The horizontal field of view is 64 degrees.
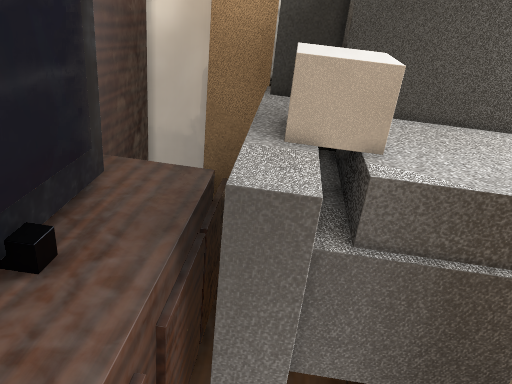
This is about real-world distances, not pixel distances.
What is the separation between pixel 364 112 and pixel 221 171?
1195 millimetres

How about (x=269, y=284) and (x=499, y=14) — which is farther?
(x=499, y=14)

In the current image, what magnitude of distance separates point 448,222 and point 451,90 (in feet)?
1.784

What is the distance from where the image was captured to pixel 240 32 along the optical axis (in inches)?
68.12

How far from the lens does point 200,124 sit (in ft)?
6.761

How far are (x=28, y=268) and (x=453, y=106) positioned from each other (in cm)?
117.4

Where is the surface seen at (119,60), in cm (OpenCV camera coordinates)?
(-55.3, -53.2, 164.7)

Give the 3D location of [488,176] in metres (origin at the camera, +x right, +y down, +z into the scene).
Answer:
(0.503, -0.034, 0.880)

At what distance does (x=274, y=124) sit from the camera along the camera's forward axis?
3.501 ft

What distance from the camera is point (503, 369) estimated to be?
3.110 ft

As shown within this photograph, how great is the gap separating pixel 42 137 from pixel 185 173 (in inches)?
16.97

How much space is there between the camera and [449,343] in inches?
36.71

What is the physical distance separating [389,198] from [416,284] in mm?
205

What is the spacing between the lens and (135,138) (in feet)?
6.378

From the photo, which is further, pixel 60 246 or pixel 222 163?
pixel 222 163

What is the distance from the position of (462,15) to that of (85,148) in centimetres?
103.7

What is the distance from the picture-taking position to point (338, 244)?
0.890m

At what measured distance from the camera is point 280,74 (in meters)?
1.349

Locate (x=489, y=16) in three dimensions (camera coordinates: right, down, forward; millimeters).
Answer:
(636, -478, 1107)

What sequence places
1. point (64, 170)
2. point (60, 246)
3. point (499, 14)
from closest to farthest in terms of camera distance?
point (60, 246)
point (64, 170)
point (499, 14)

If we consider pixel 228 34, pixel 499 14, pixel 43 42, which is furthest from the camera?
pixel 228 34

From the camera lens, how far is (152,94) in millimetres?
2021

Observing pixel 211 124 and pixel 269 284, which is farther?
pixel 211 124
